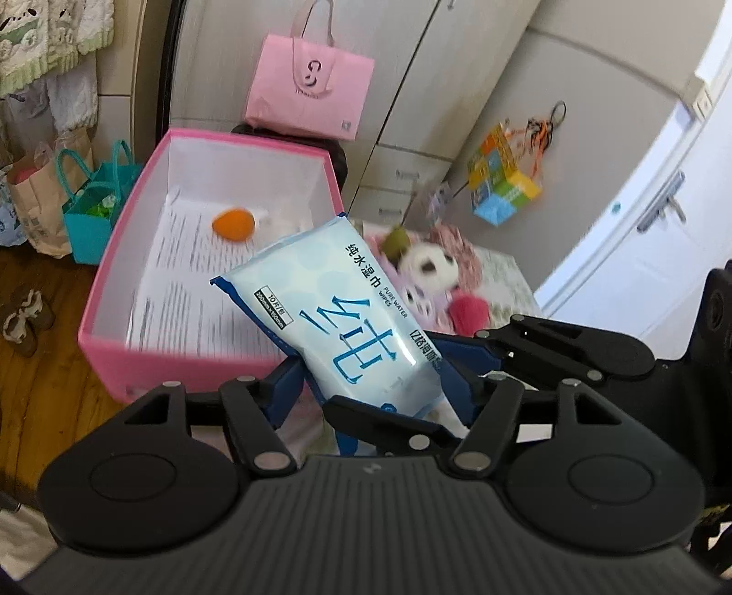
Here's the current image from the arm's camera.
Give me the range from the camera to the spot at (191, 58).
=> 71.0 centimetres
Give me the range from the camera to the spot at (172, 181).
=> 37.2 centimetres
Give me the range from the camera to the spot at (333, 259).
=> 16.8 centimetres
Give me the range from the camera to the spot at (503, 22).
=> 83.3 centimetres
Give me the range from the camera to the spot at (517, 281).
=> 58.7 centimetres
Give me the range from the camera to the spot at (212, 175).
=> 38.2 centimetres
